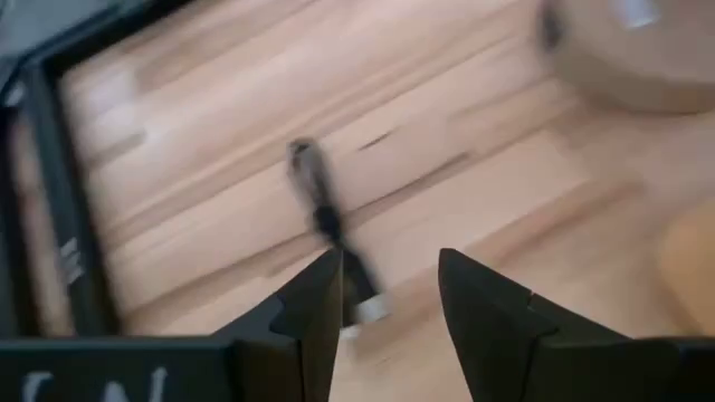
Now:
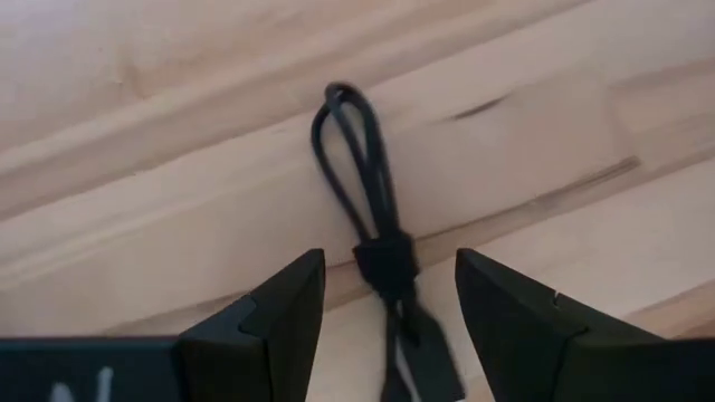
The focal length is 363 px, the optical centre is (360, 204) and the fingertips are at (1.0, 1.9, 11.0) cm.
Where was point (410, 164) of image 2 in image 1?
[344, 173]
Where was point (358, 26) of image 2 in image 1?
[315, 110]
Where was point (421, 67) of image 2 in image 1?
[347, 124]
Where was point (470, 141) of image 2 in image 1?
[374, 158]
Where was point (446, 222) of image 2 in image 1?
[366, 200]
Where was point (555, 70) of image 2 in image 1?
[416, 115]
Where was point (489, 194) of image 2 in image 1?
[388, 183]
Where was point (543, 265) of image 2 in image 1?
[422, 219]
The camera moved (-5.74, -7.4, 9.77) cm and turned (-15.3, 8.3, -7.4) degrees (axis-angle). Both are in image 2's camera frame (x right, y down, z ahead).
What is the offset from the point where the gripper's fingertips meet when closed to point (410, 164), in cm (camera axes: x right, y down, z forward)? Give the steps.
Match in image 1: (344, 173)
Lens distortion: small
Without the rotation = (344, 173) rotated by (15.3, -8.3, 7.4) degrees = (299, 64)
Disparity in x = 299 - 410 = -111 px
Pixels from centre = 299 - 360 = -61 px
Depth = (focal length * move right - pixels from centre * move ahead) / disparity = (363 * (-5.74) - (-61) * 9.77) / (-111) = (-2083.62 - (-595.97)) / (-111) = -1487.65 / (-111) = 13.4 cm
Right of the camera = (x - centre x) * depth / focal length = (410 - 360) * 13.4 / 363 = 1.8 cm
Down from the camera = (y - centre y) * depth / focal length = (164 - 204) * 13.4 / 363 = -1.5 cm
From the fingertips = (right, down, depth) - fingertips = (1.8, -1.5, 13.4) - (1.0, 1.9, 11.0) = (0.8, -3.4, 2.4) cm
Between the fingers? no
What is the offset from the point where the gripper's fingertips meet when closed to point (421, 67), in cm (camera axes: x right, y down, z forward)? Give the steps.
Match in image 1: (347, 124)
Lens distortion: small
Without the rotation = (347, 124) rotated by (15.3, -8.3, 7.4) degrees = (308, 6)
Disparity in x = 308 - 421 = -113 px
Pixels from centre = 308 - 360 = -52 px
Depth = (focal length * move right - pixels from centre * move ahead) / disparity = (363 * (-5.74) - (-52) * 9.77) / (-113) = (-2083.62 - (-508.04)) / (-113) = -1575.58 / (-113) = 13.9 cm
Right of the camera = (x - centre x) * depth / focal length = (421 - 360) * 13.9 / 363 = 2.3 cm
Down from the camera = (y - centre y) * depth / focal length = (67 - 204) * 13.9 / 363 = -5.2 cm
From the fingertips = (right, down, depth) - fingertips = (2.3, -5.2, 13.9) - (1.0, 1.9, 11.0) = (1.3, -7.1, 2.9) cm
Between the fingers? no
